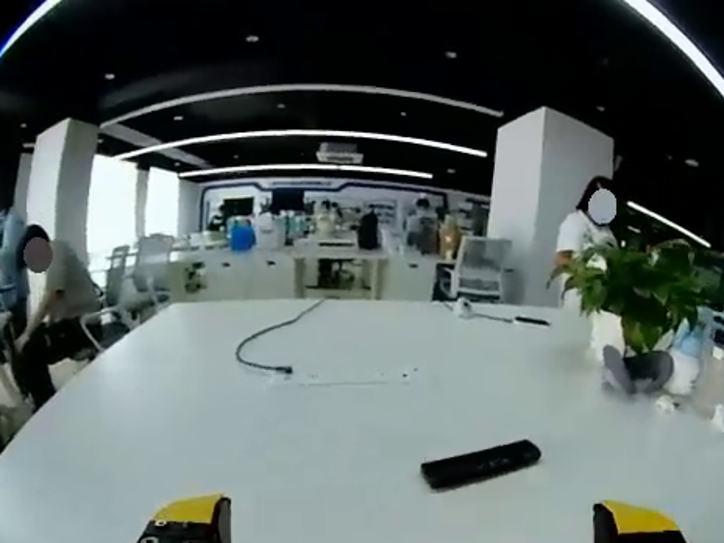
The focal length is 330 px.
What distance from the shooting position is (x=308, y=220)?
3.954 meters

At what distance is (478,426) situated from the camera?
38.6 cm

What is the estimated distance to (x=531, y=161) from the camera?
8.878ft

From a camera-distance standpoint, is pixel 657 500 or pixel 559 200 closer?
pixel 657 500

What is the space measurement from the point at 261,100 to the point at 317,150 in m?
1.447

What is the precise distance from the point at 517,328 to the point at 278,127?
4195mm

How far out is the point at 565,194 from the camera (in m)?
2.573

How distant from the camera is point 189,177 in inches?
178.57

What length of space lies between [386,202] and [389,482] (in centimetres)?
436.8

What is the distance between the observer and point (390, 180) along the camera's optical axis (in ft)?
15.174

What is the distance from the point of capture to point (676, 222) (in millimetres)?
3211

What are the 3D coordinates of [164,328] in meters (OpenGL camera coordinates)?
(-0.528, -0.119, -0.755)

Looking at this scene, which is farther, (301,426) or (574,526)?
(301,426)

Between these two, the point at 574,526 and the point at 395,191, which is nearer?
the point at 574,526

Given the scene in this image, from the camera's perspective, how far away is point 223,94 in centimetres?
300.0

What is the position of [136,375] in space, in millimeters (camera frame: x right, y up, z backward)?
(-433, -162, -493)

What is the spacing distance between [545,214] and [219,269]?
281.2 cm

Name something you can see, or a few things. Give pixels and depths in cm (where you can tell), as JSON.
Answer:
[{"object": "black cable", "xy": [269, 369]}, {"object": "long black remote control", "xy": [481, 464], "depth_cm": 29.6}, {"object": "white table", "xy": [339, 453], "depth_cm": 33.6}]
